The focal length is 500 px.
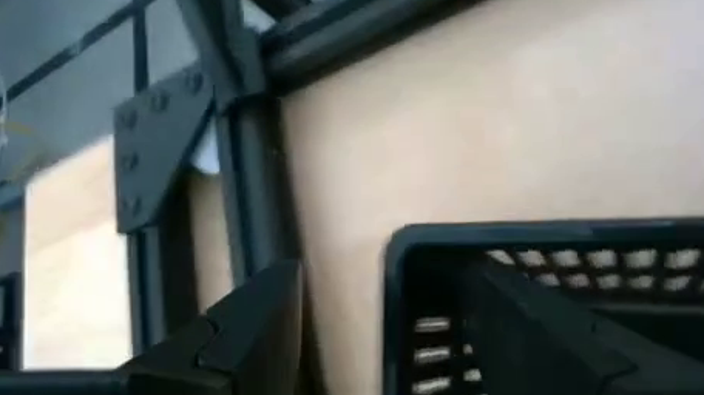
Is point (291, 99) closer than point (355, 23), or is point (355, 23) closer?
point (355, 23)

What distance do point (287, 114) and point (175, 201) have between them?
0.202ft

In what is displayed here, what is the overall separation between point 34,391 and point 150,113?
0.19m

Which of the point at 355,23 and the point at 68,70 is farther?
the point at 68,70

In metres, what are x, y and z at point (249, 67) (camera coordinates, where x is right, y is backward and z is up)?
(-0.038, -0.181, 0.048)

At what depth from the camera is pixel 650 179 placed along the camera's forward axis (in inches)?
5.39

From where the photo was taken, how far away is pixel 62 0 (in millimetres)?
1992

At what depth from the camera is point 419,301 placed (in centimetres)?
10.8

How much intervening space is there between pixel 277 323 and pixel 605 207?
105 millimetres

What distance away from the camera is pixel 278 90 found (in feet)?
0.65

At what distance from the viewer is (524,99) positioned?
0.16 m

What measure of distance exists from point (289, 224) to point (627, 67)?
11.9cm

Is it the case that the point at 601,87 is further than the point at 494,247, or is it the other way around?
the point at 601,87

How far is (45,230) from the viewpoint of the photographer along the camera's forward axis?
273 mm

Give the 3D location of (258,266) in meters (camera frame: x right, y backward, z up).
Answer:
(-0.032, -0.173, -0.024)

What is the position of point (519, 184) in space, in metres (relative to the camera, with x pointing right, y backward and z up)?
(0.051, -0.153, 0.004)

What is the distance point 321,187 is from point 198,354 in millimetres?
128

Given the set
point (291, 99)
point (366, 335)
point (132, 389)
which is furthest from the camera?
point (291, 99)

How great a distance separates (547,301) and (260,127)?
130 mm

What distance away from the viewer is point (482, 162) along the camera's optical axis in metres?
0.16

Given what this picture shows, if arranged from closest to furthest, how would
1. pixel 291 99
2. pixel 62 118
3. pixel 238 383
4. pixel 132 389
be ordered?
pixel 132 389
pixel 238 383
pixel 291 99
pixel 62 118

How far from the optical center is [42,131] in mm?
1896

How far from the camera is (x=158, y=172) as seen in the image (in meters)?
0.20
